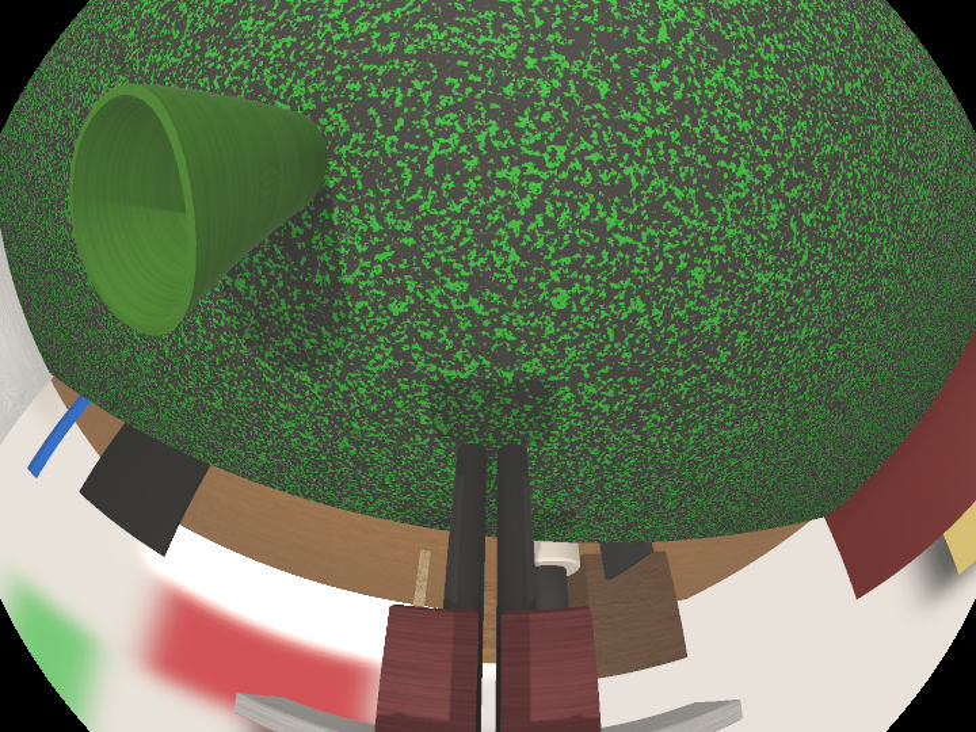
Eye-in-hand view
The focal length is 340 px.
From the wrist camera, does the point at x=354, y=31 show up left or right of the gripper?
left
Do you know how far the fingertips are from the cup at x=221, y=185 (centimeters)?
11.1
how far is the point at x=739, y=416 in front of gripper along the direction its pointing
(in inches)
3.1
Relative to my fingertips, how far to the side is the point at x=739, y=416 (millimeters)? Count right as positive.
+195
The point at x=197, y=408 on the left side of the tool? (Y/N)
Y
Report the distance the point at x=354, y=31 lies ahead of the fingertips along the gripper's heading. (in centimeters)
8.2
